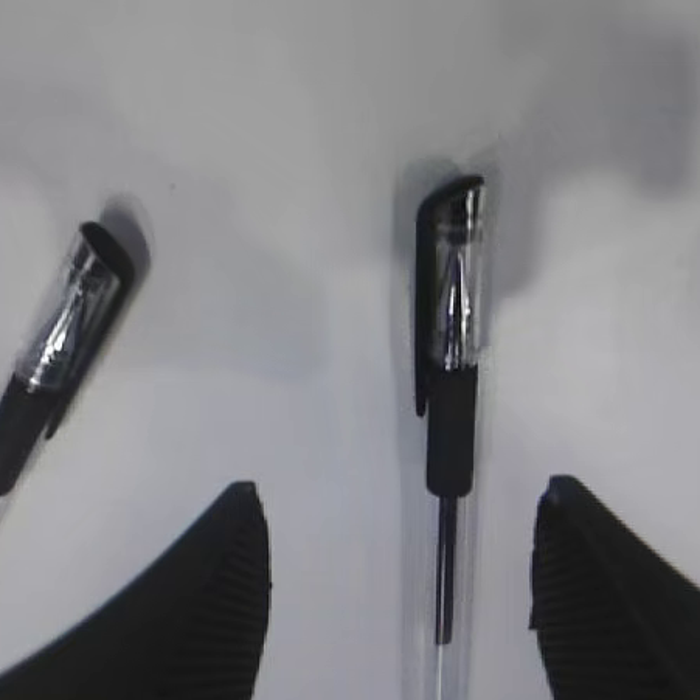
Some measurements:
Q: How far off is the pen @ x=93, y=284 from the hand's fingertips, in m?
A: 0.078 meters
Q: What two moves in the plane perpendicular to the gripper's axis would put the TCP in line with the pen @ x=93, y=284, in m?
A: left: 0.059 meters and up: 0.020 meters
